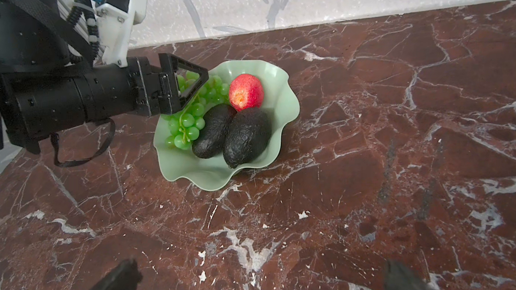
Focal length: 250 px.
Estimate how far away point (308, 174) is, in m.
0.344
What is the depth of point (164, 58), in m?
0.291
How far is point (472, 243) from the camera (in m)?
0.249
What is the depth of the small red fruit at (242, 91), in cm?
38.6
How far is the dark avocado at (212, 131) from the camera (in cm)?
36.4
